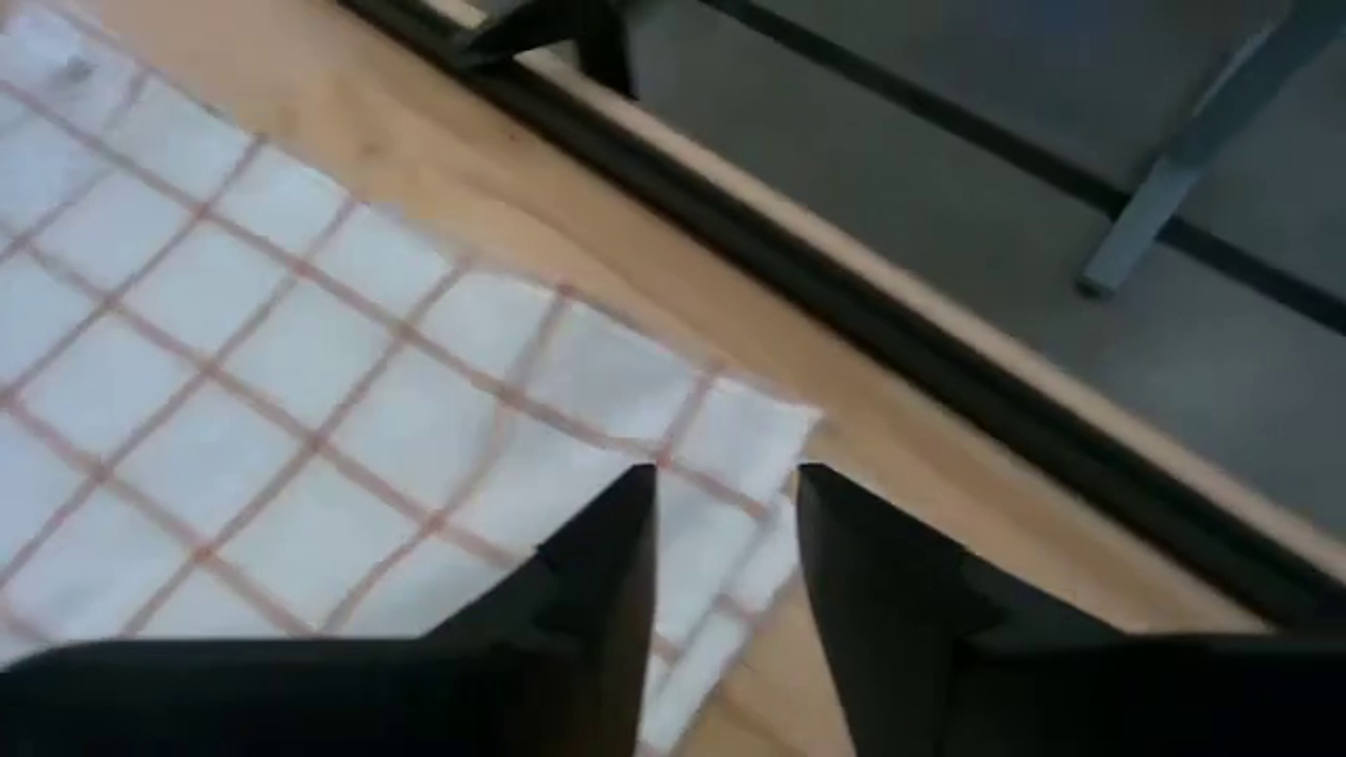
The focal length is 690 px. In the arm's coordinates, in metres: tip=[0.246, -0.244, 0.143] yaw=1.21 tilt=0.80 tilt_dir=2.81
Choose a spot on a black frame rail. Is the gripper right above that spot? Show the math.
Black frame rail: pixel (1241, 560)
Where the gripper would land: (710, 617)
Error right in the picture ≈ 0.190 m
Error up in the picture ≈ 0.017 m
Picture right, in the arm's axes = (cos(yaw), sin(yaw)) = (cos(1.21), sin(1.21)) = (0.353, 0.936)
Picture up, in the arm's axes = (-sin(yaw), cos(yaw)) = (-0.936, 0.353)
Move = error right × picture right + error up × picture up = 0.190 × (0.353, 0.936) + 0.017 × (-0.936, 0.353) = (0.051, 0.184) m
New position = tip + move = (0.246, -0.244) + (0.051, 0.184) = (0.297, -0.060) m
Distance to move = √(0.051² + 0.184²) = 0.191 m
Lined up (within 0.02 m)? 0.191 ≥ 0.02, so no
